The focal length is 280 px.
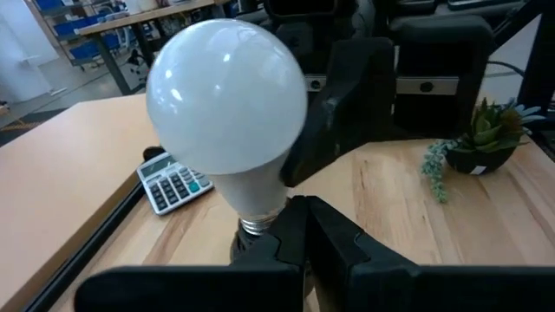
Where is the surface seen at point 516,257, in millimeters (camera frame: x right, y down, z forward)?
(276, 116, 324)

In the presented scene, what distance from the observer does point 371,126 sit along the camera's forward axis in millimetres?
156

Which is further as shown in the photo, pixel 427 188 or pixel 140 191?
pixel 140 191

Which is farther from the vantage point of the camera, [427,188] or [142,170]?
[142,170]

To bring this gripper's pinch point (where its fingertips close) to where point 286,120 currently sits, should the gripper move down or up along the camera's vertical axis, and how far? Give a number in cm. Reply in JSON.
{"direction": "up", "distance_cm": 3.2}

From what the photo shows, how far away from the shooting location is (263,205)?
4.91 inches

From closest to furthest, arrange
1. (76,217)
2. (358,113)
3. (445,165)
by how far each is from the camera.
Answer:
(358,113) → (445,165) → (76,217)

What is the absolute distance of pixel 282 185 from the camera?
12.4cm

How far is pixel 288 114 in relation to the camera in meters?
0.096

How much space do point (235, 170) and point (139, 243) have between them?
1.516 feet

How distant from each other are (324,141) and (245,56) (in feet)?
0.180

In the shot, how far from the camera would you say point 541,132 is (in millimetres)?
493

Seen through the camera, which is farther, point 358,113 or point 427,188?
point 427,188

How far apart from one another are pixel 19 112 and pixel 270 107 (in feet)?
18.205

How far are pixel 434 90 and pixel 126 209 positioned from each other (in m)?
0.573

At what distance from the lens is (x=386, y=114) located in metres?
0.150

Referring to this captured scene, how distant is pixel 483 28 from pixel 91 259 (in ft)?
1.903

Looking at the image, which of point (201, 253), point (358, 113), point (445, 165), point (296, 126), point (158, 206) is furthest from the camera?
point (158, 206)

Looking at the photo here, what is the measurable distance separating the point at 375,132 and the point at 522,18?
43.7 centimetres

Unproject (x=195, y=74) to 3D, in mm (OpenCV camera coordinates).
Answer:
(-27, -26, 88)

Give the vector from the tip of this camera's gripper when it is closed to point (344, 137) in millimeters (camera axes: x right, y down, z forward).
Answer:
(23, -30, 34)

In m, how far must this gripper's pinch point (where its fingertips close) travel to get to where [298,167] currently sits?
0.017

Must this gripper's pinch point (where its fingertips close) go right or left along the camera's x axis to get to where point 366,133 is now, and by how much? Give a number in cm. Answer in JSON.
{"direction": "right", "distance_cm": 3.9}

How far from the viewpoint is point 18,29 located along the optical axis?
4.304 metres

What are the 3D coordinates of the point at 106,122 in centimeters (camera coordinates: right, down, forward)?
(-63.5, -13.0, 101.7)

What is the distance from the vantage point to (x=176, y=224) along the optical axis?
1.617 ft

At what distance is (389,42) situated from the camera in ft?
0.430
